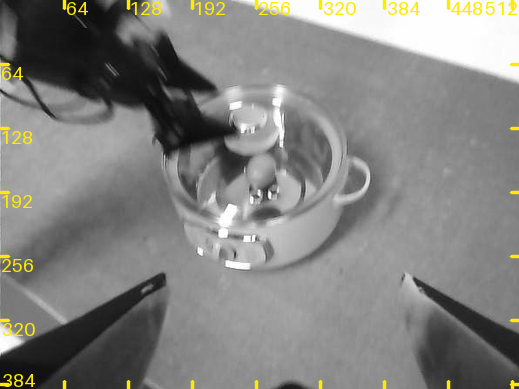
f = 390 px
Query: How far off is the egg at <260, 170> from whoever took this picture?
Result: roughly 55.4 centimetres
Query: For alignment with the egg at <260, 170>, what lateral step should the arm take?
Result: left by 3.4 centimetres
